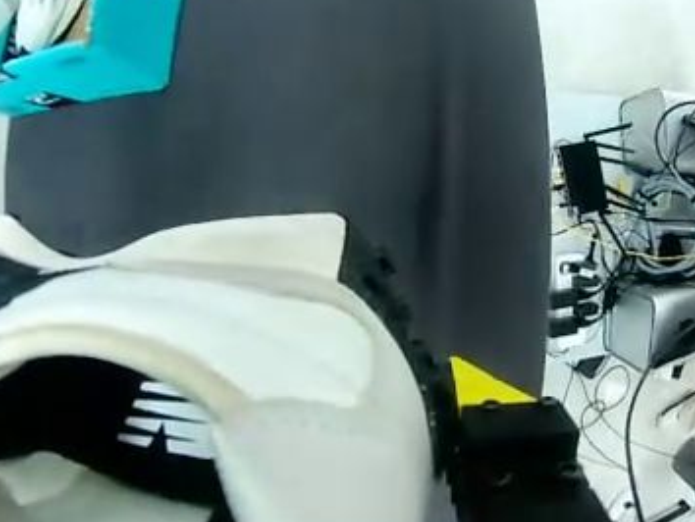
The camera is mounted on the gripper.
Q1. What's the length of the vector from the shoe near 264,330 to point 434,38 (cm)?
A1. 40.0 centimeters.

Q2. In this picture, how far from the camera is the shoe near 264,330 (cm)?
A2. 7.7 centimeters.

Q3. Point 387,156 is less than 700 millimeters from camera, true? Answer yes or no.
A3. Yes.

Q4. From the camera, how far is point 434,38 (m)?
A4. 0.378 meters.

